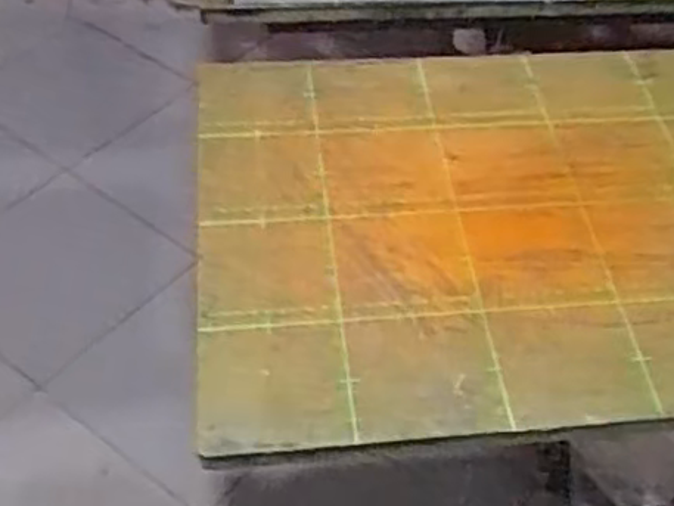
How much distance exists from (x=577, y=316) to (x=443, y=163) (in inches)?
7.00

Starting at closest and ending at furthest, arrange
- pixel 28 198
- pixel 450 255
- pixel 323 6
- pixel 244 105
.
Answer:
pixel 450 255 < pixel 244 105 < pixel 323 6 < pixel 28 198

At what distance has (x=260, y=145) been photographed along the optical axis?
773 millimetres

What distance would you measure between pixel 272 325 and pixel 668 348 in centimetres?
27.1

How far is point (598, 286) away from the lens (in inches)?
26.33

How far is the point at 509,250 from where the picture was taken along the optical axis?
27.15 inches

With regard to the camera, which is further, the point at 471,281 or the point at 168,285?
the point at 168,285

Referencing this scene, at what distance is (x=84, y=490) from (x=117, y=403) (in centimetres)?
16.2

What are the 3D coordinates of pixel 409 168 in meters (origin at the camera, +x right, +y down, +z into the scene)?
(0.059, -0.068, 0.750)

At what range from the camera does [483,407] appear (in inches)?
23.84

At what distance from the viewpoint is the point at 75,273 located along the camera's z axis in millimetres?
1878

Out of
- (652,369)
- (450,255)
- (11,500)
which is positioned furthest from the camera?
(11,500)

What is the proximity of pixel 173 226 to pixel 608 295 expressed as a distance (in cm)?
141.3

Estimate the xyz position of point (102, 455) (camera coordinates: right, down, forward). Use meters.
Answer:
(-0.393, 0.339, 1.606)

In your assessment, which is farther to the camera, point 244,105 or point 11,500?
point 11,500

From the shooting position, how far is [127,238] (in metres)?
1.911

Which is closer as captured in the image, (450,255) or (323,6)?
(450,255)

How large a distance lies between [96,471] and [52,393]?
181 mm

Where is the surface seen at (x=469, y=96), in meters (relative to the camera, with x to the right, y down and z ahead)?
(0.116, -0.137, 0.808)

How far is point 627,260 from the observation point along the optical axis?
68.8 centimetres

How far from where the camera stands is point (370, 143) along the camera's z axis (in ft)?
2.526

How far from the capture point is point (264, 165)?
752 millimetres

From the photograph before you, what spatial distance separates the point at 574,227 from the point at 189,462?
102.0 centimetres
